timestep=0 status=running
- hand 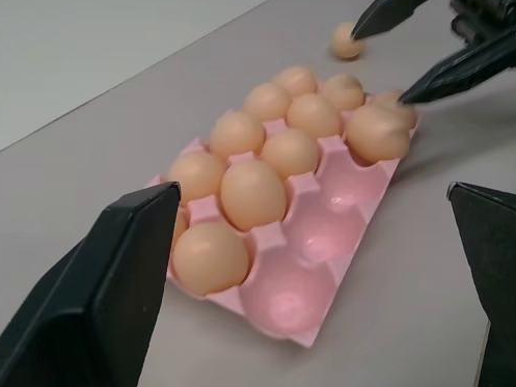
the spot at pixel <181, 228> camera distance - 0.234 m
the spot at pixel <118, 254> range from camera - 0.068 m
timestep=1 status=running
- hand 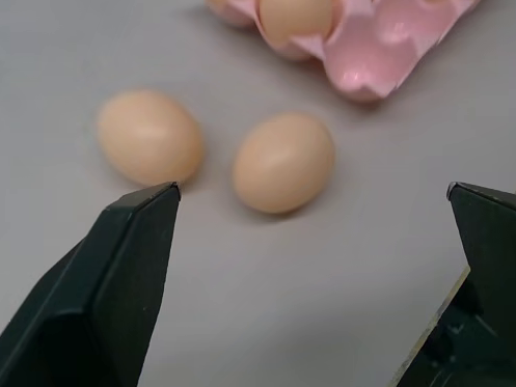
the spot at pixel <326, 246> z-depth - 0.172 m
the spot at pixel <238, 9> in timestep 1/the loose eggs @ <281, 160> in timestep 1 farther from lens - the spot at pixel <238, 9> in timestep 1
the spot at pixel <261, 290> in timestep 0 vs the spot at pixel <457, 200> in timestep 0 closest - the spot at pixel <457, 200> in timestep 0
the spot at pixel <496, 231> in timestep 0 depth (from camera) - 0.082 m
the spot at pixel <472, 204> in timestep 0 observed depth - 0.091 m
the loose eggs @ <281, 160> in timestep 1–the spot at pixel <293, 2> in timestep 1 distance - 0.089 m
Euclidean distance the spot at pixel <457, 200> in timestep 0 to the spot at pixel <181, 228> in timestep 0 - 0.164 m
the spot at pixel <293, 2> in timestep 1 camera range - 0.194 m
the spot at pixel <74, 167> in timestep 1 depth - 0.186 m
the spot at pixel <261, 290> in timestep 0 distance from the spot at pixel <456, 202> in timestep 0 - 0.141 m
